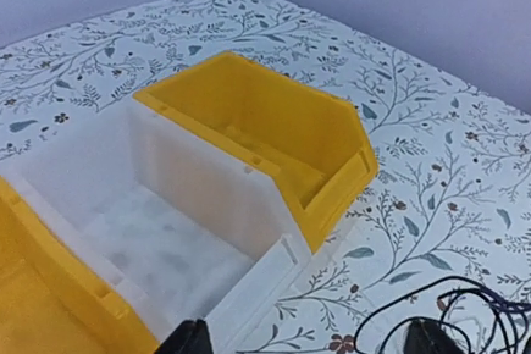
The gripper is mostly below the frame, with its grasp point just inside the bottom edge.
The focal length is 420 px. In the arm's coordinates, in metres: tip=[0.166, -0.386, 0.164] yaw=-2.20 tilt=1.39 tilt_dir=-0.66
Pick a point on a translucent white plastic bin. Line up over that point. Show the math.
Translucent white plastic bin: at (184, 227)
Where the gripper would land: below the image
Offset right in the image ≈ -0.068 m
Offset up in the image ≈ 0.160 m
Image right, in the arm's axes = (cos(yaw), sin(yaw)) = (cos(-2.20), sin(-2.20)) = (-0.589, -0.808)
Image up, in the arm's axes = (-sin(yaw), cos(yaw)) = (0.808, -0.589)
Move = offset right · image right + offset up · image up = -0.068 · (-0.589, -0.808) + 0.160 · (0.808, -0.589) = (0.169, -0.039) m
New position = tip + move = (0.166, -0.386) + (0.169, -0.039) = (0.335, -0.425) m
Distance to move = √(0.169² + (-0.039)²) = 0.173 m
Lined up already (within 0.02 m)? 0.173 ≥ 0.02, so no
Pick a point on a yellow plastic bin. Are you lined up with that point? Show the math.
Yellow plastic bin: at (291, 130)
Where the gripper would land: below the image
Offset right in the image ≈ 0.007 m
Offset up in the image ≈ 0.267 m
Image right, in the arm's axes = (cos(yaw), sin(yaw)) = (cos(-2.20), sin(-2.20)) = (-0.589, -0.808)
Image up, in the arm's axes = (-sin(yaw), cos(yaw)) = (0.808, -0.589)
Move = offset right · image right + offset up · image up = 0.007 · (-0.589, -0.808) + 0.267 · (0.808, -0.589) = (0.212, -0.163) m
New position = tip + move = (0.166, -0.386) + (0.212, -0.163) = (0.378, -0.549) m
Distance to move = √(0.212² + (-0.163)²) = 0.267 m
Lined up (within 0.02 m)? 0.267 ≥ 0.02, so no
